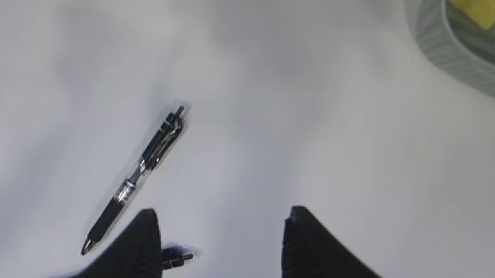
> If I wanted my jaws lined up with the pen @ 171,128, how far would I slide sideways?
34 mm left.
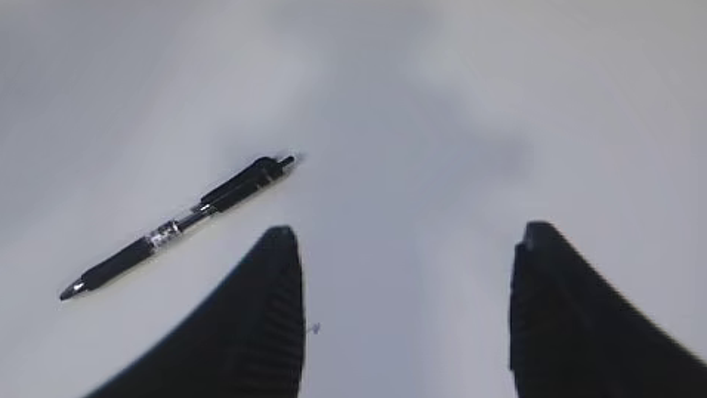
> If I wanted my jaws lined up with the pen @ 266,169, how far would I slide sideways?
74 mm left.
